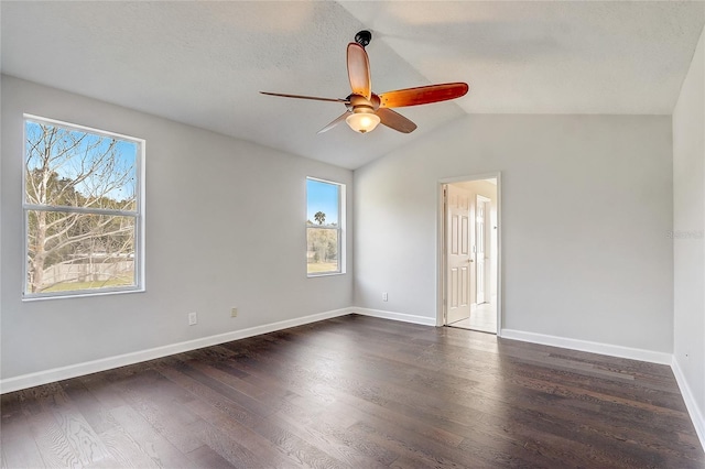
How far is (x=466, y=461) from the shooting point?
6.10 ft

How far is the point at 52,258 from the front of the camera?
2.96 metres

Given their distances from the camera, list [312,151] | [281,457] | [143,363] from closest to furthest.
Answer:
[281,457]
[143,363]
[312,151]

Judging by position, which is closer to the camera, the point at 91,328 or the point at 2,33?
the point at 2,33

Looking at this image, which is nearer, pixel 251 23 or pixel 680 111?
pixel 251 23

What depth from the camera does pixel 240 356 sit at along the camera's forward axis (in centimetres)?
359

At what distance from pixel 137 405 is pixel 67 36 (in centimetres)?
263

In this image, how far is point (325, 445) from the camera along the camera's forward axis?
201 cm

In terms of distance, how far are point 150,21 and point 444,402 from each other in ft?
11.1

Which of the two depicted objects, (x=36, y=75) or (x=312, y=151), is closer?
(x=36, y=75)

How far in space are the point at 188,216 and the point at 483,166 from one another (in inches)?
144

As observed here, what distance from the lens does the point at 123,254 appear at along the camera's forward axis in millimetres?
3385

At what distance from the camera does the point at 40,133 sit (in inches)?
115

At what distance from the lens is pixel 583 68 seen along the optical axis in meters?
2.73

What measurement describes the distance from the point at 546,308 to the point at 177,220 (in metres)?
4.27

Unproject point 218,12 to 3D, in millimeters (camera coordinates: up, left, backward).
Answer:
(1505, 907, -2334)

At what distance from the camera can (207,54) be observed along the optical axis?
8.95 feet

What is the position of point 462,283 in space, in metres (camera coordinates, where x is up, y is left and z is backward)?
(-0.76, -1.71, -5.36)

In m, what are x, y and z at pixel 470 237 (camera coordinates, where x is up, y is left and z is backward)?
(-0.05, -1.96, -5.69)

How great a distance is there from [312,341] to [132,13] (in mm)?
3436

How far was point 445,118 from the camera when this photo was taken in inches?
181

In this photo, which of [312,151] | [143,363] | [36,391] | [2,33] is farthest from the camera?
[312,151]

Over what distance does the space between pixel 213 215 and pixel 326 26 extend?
2388 mm
